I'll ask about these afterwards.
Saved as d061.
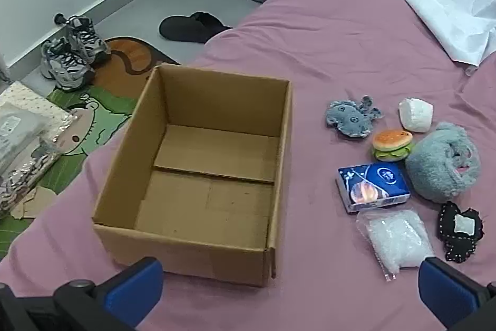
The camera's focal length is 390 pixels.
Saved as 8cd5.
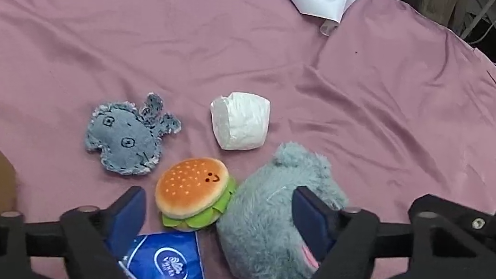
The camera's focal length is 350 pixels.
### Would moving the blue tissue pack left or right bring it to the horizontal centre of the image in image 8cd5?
Right

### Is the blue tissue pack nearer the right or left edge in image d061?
Right

